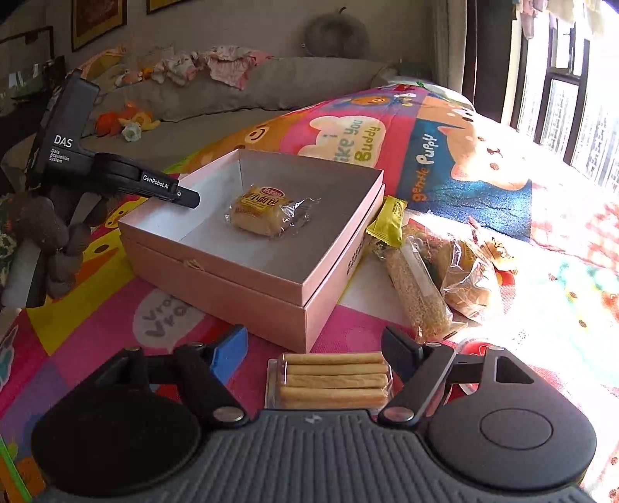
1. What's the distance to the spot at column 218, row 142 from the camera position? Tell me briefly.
520 mm from the camera.
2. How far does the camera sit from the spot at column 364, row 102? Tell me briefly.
Maybe 512 mm.
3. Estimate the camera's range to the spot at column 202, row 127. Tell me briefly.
About 1097 mm from the camera.
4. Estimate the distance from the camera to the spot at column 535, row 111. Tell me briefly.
The depth is 2354 mm.
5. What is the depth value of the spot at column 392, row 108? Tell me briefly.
The spot at column 392, row 108 sits about 468 mm away.
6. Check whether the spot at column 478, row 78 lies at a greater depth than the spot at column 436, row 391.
yes
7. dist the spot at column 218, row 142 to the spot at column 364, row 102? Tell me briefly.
Straight line: 305 mm.
